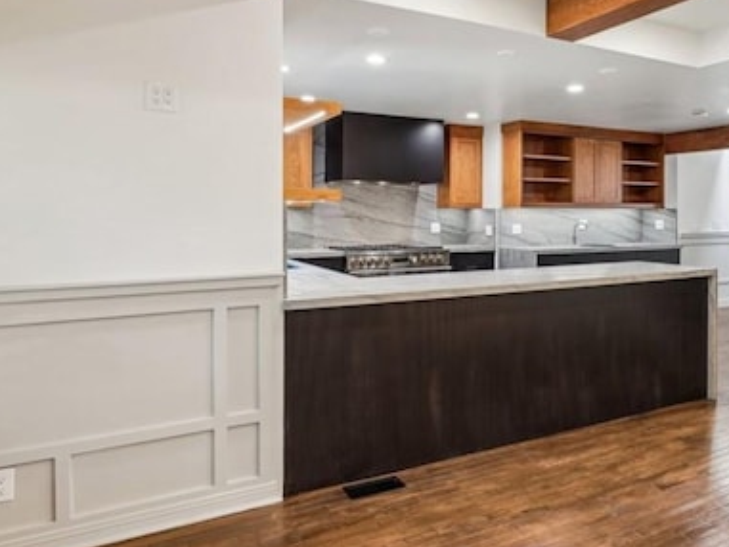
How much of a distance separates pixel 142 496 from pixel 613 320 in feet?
8.78

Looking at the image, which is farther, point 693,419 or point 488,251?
point 488,251

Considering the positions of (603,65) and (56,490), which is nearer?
(56,490)

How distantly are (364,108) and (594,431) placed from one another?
3.58 m

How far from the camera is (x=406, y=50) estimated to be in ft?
11.8

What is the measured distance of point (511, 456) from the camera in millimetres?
3171

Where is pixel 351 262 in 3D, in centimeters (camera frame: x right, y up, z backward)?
(-11, 11, -572)

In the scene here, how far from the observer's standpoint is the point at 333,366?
285cm

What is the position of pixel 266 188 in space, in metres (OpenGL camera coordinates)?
(-0.41, 0.38, -2.64)

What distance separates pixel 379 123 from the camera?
5.95 meters

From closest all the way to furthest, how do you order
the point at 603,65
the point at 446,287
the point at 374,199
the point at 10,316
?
the point at 10,316 < the point at 446,287 < the point at 603,65 < the point at 374,199

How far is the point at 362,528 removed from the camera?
8.23 ft

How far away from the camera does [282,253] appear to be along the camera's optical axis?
273 cm

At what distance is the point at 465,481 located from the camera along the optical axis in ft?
9.51

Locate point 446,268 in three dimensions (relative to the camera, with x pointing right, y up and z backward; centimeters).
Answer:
(88, 6, -626)

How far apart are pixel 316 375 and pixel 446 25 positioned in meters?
1.91

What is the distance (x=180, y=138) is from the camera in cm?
247

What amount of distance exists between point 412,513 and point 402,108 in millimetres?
3962

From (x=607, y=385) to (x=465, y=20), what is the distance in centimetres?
230

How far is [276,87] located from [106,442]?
62.1 inches

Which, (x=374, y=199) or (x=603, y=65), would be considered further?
(x=374, y=199)

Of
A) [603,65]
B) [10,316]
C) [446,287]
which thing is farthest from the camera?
[603,65]

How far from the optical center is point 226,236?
259 centimetres
